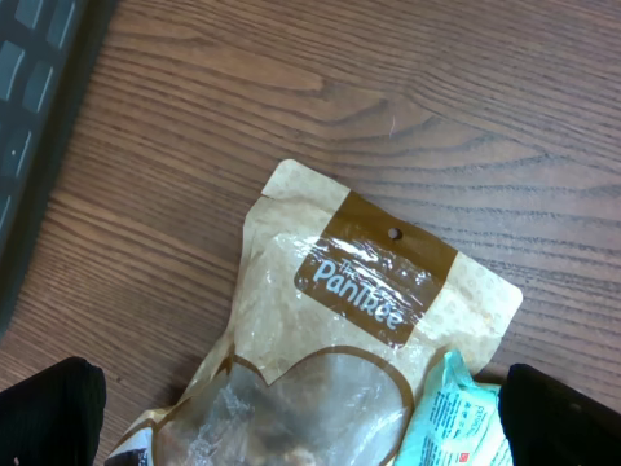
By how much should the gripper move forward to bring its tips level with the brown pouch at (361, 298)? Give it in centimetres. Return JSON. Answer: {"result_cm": 11}
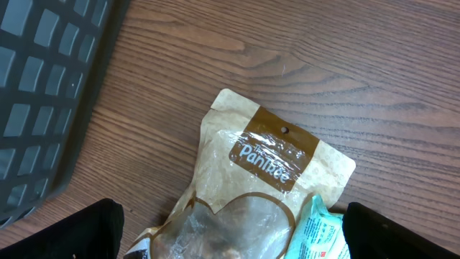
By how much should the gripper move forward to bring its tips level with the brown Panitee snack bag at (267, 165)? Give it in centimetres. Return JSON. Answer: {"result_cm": 12}
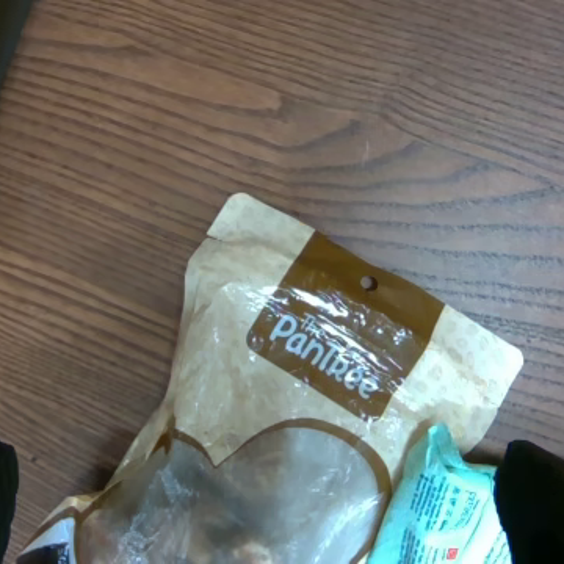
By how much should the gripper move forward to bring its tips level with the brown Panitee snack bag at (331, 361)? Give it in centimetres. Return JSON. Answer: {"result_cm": 12}
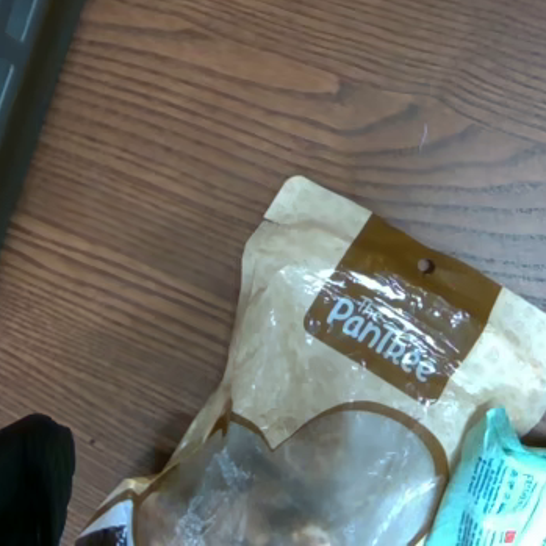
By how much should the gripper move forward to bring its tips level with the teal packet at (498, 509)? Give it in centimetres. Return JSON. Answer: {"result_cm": 7}
